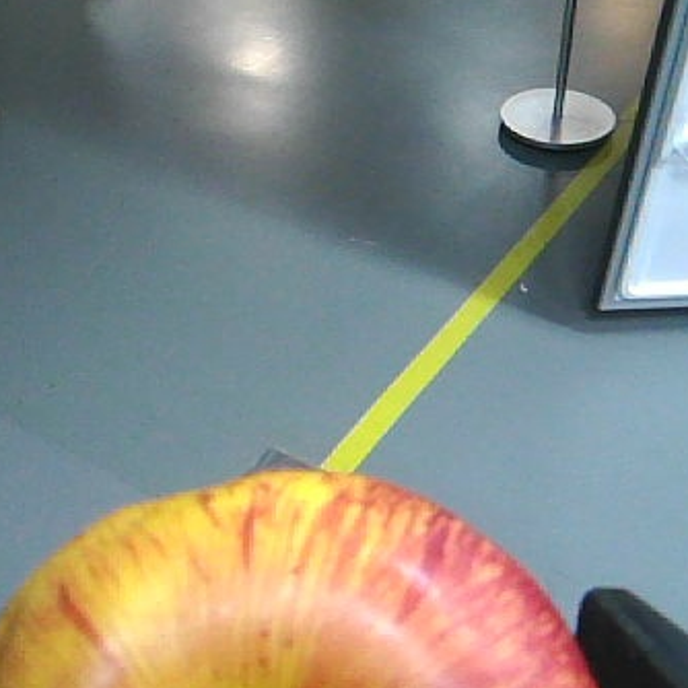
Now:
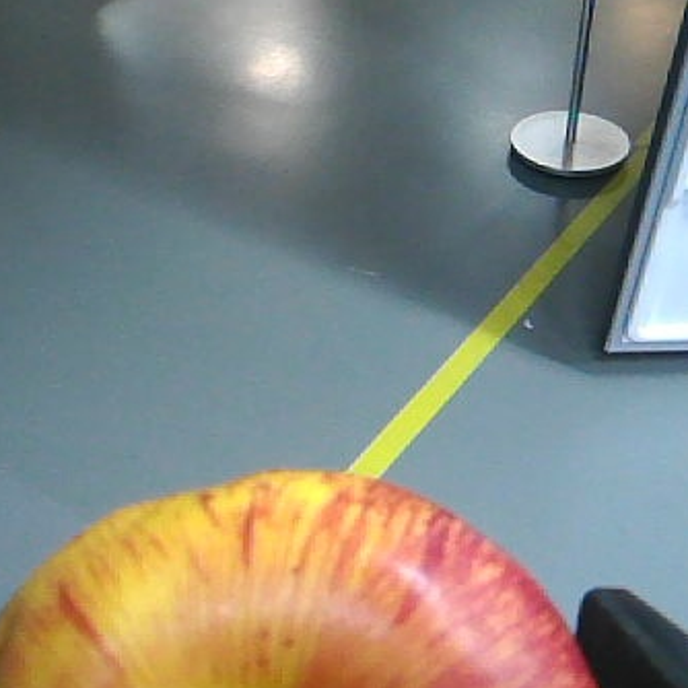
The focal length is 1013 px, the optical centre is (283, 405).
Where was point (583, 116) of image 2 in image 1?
[570, 92]
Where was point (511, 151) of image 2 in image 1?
[501, 127]
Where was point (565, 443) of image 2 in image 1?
[561, 397]
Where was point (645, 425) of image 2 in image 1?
[637, 378]
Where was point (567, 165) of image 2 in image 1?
[555, 139]
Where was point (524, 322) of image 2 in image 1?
[519, 286]
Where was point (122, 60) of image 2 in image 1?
[119, 47]
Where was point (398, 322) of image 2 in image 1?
[398, 288]
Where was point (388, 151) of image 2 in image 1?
[382, 129]
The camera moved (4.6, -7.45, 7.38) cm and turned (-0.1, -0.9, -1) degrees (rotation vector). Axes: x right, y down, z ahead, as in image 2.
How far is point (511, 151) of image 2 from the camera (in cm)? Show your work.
Match in image 1: (501, 127)
Lens distortion: small
Without the rotation = (501, 127) rotated by (0.1, 0.9, 1) degrees = (523, 128)
Shift in y = 128 - 151 = -23 px
Pixels from centre = 128 - 405 = -277 px
Depth = (focal length * move down - pixels from centre * move ahead) / shift = (1013 * (-7.45) - (-277) * 7.38) / (-23) = (-7546.85 - (-2044.26)) / (-23) = -5502.59 / (-23) = 239.2 cm
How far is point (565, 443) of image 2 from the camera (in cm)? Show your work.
Match in image 1: (561, 397)
Lens distortion: small
Without the rotation = (561, 397) rotated by (0.1, 0.9, 1) degrees = (578, 400)
Shift in y = 400 - 443 = -43 px
Pixels from centre = 400 - 405 = -5 px
Depth = (focal length * move down - pixels from centre * move ahead) / shift = (1013 * (-7.45) - (-5) * 7.38) / (-43) = (-7546.85 - (-36.9)) / (-43) = -7509.95 / (-43) = 174.7 cm
